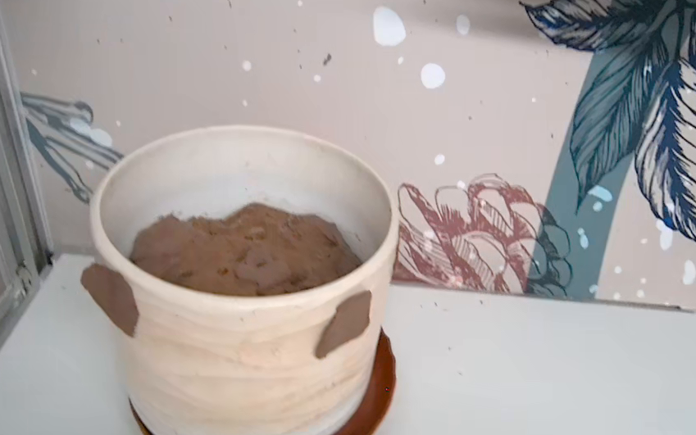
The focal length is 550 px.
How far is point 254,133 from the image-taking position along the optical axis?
0.458m

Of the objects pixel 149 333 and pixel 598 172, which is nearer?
pixel 149 333

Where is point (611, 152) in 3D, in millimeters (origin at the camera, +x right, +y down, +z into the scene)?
(284, -64, 581)

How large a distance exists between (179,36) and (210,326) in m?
0.305

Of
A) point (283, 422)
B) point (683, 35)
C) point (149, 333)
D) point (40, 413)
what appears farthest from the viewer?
point (683, 35)

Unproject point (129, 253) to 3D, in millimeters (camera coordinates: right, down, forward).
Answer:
(-158, 26, 416)

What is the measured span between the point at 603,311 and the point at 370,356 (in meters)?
0.336

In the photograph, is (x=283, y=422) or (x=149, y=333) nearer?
(x=149, y=333)

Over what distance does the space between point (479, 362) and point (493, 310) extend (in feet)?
0.259

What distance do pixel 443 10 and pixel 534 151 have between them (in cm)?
17.0

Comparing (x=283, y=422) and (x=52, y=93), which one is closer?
(x=283, y=422)

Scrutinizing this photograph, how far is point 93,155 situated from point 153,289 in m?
0.319

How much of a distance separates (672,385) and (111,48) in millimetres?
606

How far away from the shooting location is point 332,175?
18.05 inches

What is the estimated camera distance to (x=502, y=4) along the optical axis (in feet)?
1.665

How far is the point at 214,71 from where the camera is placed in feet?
1.750

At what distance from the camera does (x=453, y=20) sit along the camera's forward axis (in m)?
0.513

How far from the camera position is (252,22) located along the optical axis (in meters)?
0.512

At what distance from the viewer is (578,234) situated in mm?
620

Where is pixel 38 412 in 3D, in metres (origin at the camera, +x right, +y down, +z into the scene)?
(-0.236, 0.142, 0.433)

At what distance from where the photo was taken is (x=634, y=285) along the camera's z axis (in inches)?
25.33

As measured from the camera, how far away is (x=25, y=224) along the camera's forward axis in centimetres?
57.8

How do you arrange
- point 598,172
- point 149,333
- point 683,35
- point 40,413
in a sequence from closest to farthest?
point 149,333 < point 40,413 < point 683,35 < point 598,172
